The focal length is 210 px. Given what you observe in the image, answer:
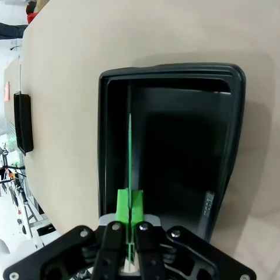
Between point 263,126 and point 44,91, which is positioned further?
point 44,91

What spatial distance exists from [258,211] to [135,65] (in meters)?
0.173

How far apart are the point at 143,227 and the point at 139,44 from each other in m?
0.169

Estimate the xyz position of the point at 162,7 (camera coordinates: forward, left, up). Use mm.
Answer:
(166, -22, 122)

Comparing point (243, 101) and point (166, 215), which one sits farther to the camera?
point (166, 215)

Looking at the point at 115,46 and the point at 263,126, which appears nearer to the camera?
the point at 263,126

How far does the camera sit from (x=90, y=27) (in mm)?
259

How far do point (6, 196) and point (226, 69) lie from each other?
3.369 m

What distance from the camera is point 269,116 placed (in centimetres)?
11.7

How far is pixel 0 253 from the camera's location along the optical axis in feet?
1.775

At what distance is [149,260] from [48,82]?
420mm

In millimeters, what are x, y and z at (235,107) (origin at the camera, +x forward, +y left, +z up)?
(105, -52, 18)

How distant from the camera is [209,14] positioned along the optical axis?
0.134 metres

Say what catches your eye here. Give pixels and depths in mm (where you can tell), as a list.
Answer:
- black tray (231, 127): 109 mm
- green circuit board (131, 157)

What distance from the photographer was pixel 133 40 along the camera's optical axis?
20.0 centimetres

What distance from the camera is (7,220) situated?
2677 mm

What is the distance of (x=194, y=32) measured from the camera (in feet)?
0.484

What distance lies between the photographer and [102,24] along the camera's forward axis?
0.780 feet
